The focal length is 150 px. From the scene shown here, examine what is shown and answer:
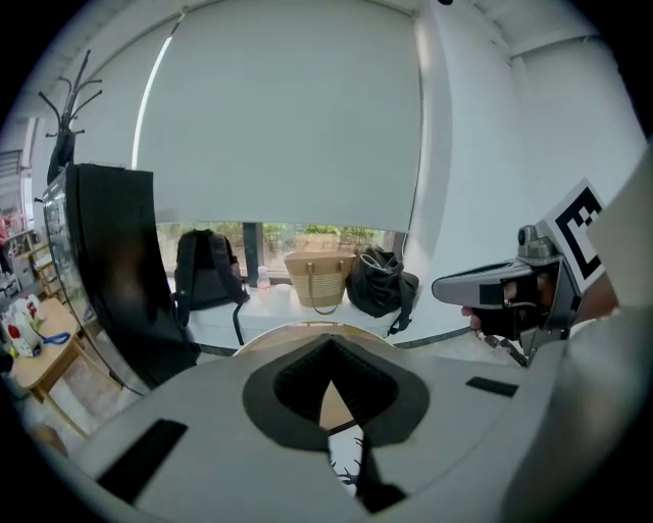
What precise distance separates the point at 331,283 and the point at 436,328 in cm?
85.3

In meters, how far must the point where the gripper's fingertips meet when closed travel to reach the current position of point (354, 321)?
0.694

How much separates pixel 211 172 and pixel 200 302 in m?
0.625

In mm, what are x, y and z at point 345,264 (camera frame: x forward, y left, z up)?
(721, -85, -21)

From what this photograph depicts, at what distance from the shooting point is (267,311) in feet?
2.287

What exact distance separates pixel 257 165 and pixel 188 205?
0.424m

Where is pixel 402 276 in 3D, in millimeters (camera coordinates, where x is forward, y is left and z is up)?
(754, -391, -88)

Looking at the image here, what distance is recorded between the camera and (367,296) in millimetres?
676

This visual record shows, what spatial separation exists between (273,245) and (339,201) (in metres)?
0.619

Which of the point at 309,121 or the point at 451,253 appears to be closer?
the point at 309,121

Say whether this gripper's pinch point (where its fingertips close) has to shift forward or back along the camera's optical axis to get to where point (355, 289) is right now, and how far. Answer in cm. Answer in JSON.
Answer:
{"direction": "forward", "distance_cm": 55.9}

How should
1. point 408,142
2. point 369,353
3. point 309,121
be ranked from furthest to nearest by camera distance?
point 408,142, point 309,121, point 369,353

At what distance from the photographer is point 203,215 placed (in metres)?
0.641

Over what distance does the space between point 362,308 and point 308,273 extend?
1.057ft

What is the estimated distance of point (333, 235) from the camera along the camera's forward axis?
1129mm

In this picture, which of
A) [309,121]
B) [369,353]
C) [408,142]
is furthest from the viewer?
[408,142]

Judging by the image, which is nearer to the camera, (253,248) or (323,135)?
(323,135)

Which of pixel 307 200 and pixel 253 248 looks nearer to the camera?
pixel 307 200

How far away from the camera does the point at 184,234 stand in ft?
1.983

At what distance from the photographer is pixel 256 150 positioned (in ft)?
1.923

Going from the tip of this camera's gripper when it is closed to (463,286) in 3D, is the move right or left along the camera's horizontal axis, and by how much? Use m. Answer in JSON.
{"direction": "right", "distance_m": 0.121}

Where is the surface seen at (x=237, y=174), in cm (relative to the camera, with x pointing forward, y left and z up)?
(60.8, 42.3, 40.1)

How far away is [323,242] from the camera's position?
44.50 inches

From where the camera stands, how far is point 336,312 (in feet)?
2.500

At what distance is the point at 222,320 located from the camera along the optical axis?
2.157 ft

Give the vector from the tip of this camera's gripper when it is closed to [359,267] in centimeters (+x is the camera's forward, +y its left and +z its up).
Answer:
(52.7, -12.7, 2.2)

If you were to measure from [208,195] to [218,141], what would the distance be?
10.62 inches
